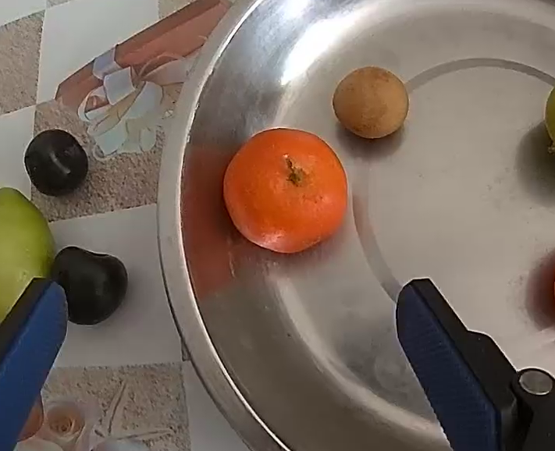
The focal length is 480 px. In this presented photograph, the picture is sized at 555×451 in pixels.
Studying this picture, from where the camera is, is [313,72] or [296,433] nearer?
[296,433]

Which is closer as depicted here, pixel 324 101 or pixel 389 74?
pixel 389 74

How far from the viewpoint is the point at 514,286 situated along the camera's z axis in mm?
154

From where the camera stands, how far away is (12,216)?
156 millimetres

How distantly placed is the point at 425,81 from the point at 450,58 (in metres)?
0.016

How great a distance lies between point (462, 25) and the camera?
0.181 metres

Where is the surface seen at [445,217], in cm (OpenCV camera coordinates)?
(6.0, -0.2, 16.5)

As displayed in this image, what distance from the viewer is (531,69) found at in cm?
17.3

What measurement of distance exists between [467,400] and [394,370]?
0.243ft

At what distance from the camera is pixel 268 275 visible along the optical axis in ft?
0.533

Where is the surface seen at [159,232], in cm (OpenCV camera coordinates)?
(-3.6, 0.3, 14.4)

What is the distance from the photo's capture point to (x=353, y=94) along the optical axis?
0.526 feet

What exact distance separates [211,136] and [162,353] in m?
0.079

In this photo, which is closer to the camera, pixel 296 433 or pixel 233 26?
pixel 296 433

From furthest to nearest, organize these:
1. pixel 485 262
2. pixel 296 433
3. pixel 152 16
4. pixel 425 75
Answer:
pixel 152 16 > pixel 425 75 > pixel 485 262 > pixel 296 433

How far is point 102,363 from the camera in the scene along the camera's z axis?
0.168m

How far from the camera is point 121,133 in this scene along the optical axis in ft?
0.632

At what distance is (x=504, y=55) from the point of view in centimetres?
17.6

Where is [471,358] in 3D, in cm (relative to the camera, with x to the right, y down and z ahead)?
(3.8, 2.7, 8.6)

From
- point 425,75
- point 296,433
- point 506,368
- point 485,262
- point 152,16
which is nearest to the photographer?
point 506,368

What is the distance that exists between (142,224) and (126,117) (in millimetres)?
49

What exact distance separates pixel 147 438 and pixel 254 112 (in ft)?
0.413

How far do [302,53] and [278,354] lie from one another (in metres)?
0.113
